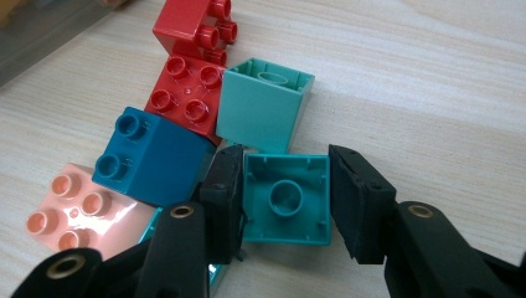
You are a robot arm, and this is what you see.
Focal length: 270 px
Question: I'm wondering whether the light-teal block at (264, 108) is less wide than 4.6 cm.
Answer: Yes.

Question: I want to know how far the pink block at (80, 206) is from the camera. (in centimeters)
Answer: 10.4 cm.

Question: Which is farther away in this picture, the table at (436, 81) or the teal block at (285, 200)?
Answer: The table.

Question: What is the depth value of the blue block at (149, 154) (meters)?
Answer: 0.101 m.

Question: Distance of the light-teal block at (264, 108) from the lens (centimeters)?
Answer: 10.2 cm.

